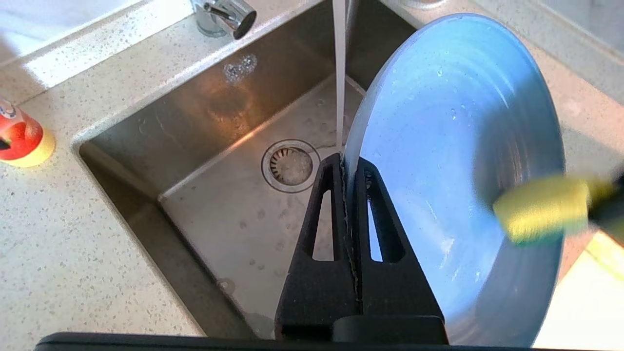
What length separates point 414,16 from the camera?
501 millimetres

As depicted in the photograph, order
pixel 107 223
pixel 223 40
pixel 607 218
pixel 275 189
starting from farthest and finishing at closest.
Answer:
pixel 275 189 > pixel 223 40 > pixel 107 223 > pixel 607 218

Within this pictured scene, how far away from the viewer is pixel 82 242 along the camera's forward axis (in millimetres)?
341

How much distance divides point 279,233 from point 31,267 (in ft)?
1.116

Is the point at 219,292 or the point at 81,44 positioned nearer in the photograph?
the point at 81,44

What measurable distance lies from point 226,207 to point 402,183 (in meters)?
0.455

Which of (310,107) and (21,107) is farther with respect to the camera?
(310,107)

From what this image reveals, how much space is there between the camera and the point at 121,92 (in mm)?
424

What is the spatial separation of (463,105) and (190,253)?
0.486m

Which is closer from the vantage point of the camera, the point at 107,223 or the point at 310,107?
the point at 107,223

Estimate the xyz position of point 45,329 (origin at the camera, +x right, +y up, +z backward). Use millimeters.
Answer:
(-259, -147, -305)

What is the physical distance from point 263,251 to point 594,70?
0.588 meters

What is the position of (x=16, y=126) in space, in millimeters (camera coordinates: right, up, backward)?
(-310, 55, -330)

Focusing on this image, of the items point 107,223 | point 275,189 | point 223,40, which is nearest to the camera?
point 107,223

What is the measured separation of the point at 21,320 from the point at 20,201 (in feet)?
0.429

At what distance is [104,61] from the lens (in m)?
0.440

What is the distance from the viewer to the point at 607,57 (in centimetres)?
45.3

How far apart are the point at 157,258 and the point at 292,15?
40.2cm

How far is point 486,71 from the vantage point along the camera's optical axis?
20.5 centimetres

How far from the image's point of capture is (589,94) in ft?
1.530

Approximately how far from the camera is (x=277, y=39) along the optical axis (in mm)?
512

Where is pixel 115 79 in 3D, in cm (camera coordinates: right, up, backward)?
(-26.9, 13.5, -43.1)

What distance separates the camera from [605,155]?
16.76 inches
